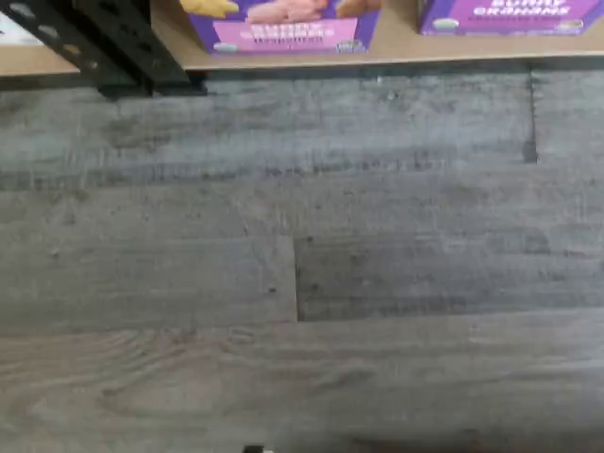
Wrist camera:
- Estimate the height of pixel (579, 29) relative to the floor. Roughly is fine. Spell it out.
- eighty-five millimetres
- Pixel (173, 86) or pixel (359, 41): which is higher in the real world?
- pixel (359, 41)
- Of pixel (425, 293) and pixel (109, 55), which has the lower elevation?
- pixel (425, 293)
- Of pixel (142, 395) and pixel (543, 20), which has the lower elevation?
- pixel (142, 395)
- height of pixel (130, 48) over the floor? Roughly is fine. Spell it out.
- one hundred twenty-nine millimetres
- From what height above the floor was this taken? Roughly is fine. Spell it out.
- five hundred sixty-one millimetres
